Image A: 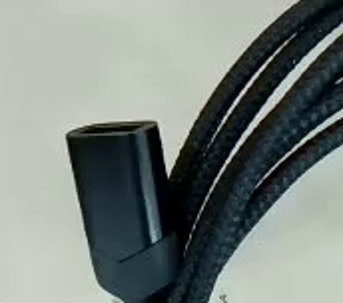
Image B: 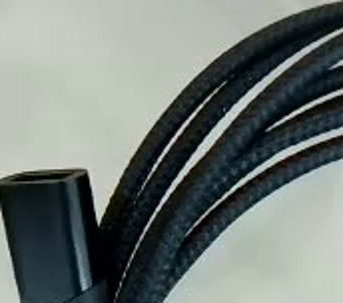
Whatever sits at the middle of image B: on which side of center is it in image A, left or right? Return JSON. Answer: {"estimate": "right"}
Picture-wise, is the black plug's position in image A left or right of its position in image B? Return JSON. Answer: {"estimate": "right"}
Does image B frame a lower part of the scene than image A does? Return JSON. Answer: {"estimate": "no"}
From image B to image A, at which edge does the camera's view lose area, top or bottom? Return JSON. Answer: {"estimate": "top"}
